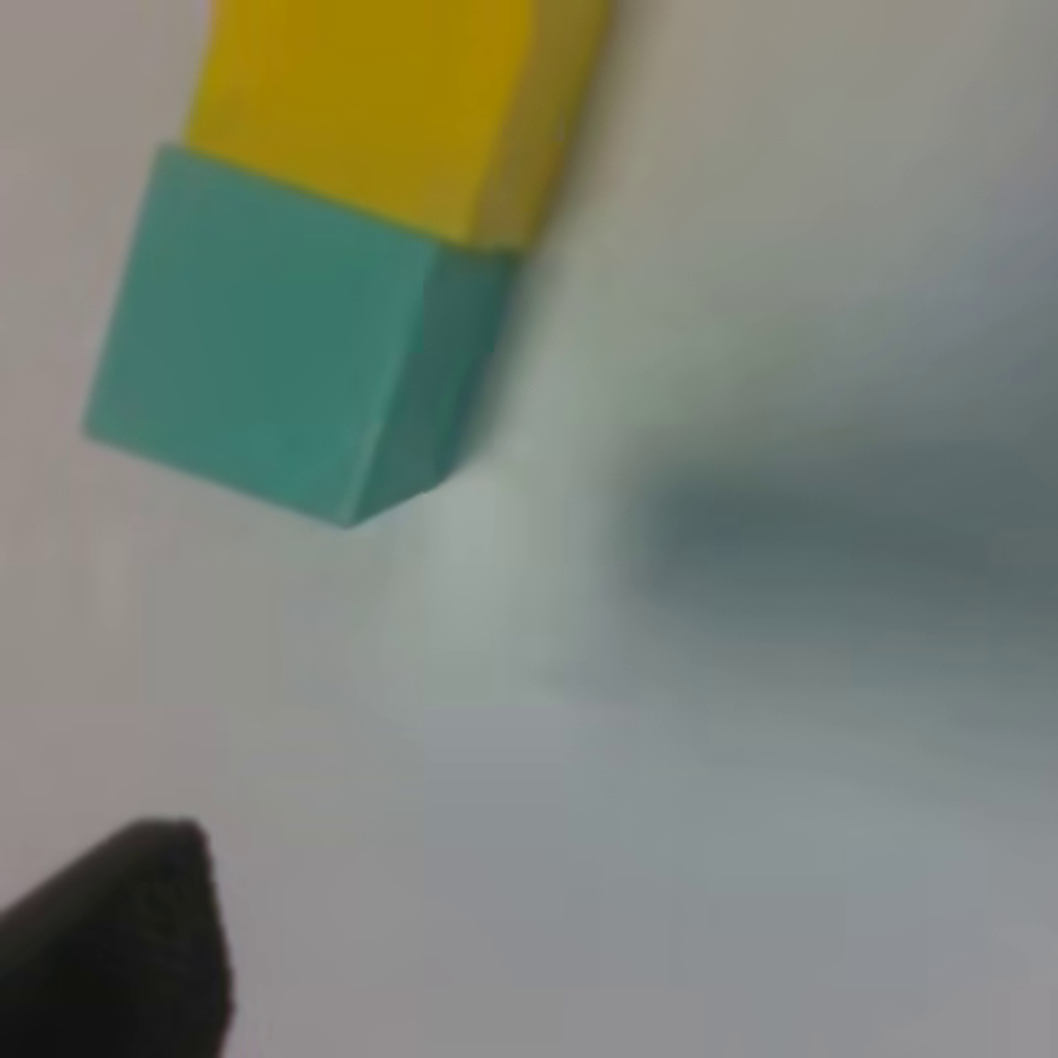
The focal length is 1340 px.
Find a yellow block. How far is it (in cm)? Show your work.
Pixel: (419, 111)
Endpoints: (211, 48), (567, 130)
Size in pixels = √((567 - 211)² + (130 - 48)²) = 365 px
True size ≈ 4.8 cm
Depth = focal length · true size / size in pixels = 1340 · 4.8 / 365 = 17.6 cm
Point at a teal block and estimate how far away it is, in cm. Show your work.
Pixel: (300, 342)
Endpoints: (248, 492), (341, 205)
Size in pixels = √((341 - 248)² + (492 - 205)²) = 302 px
True size ≈ 4.1 cm
Depth = focal length · true size / size in pixels = 1340 · 4.1 / 302 = 18.2 cm
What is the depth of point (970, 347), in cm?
19.6
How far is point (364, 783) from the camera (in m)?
0.213
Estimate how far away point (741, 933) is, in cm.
21.2
